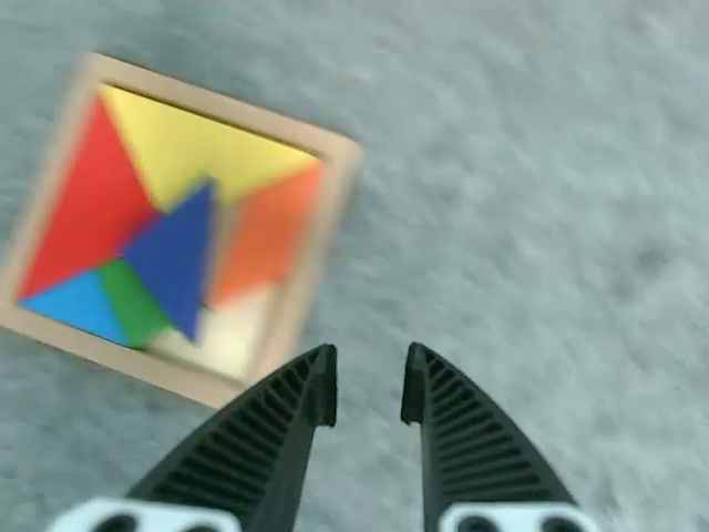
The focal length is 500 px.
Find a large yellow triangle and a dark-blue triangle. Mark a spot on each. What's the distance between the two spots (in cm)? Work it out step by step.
Large yellow triangle: at (175, 144), depth ≈ 21.1 cm
Dark-blue triangle: at (166, 255), depth ≈ 20.5 cm
Offset in the image plane ≈ 4.7 cm
Depth offset = 21.1 − 20.5 = 0.6 cm
Distance = √(offset in the image plane² + depth offset²) = √(4.7² + 0.6²) = 4.7 cm
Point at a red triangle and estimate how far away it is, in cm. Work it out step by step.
Pixel: (104, 207)
Edges: (59, 198), (138, 230)
Apparent size = √((138 − 59)² + (230 − 198)²) = 85 px
Physical size ≈ 3.7 cm
Distance from the camera = focal length × physical size / apparent size = 500 × 3.7 / 85 = 21.8 cm
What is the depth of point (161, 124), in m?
0.212
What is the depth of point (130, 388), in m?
0.206
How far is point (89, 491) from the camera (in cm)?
20.2
